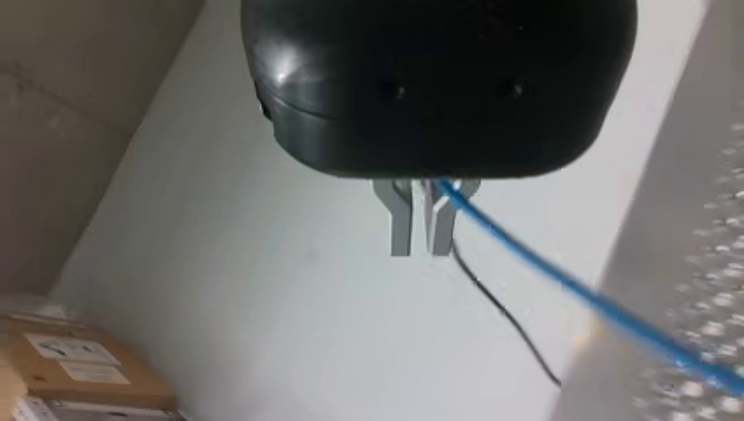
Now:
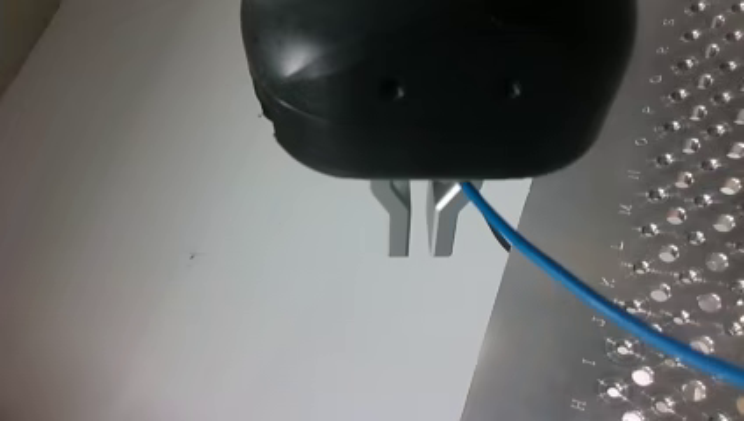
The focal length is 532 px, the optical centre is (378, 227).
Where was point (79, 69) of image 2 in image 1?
[221, 70]
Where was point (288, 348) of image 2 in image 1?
[388, 351]
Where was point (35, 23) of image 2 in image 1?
[185, 24]
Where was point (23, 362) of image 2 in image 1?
[174, 330]
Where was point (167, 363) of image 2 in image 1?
[287, 349]
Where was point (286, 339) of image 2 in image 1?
[387, 343]
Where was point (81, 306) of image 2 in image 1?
[220, 288]
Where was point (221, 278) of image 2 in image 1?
[334, 279]
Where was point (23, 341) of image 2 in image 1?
[175, 312]
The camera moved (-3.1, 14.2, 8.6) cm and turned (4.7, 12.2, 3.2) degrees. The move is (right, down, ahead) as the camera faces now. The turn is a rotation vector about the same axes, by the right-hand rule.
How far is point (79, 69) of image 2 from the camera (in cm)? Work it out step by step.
In image 1: (221, 70)
Lens distortion: small
Corrected for the turn = (221, 70) rotated by (-4.7, -12.2, -3.2) degrees = (84, 117)
Disparity in y = 117 - 69 = 48 px
Pixels from centre = 117 - 227 = -110 px
Depth = (focal length × move down - pixels from centre × move ahead) / disparity = (532 × 14.2 - (-110) × 8.6) / 48 = (7554.4 - (-946)) / 48 = 8500.4 / 48 = 177.1 cm
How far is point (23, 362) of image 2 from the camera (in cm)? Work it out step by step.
In image 1: (174, 330)
Lens distortion: small
Corrected for the turn = (174, 330) rotated by (-4.7, -12.2, -3.2) degrees = (32, 407)
Disparity in y = 407 - 362 = 45 px
Pixels from centre = 407 - 227 = 180 px
Depth = (focal length × move down - pixels from centre × move ahead) / disparity = (532 × 14.2 - 180 × 8.6) / 45 = (7554.4 - 1548) / 45 = 6006.4 / 45 = 133.5 cm
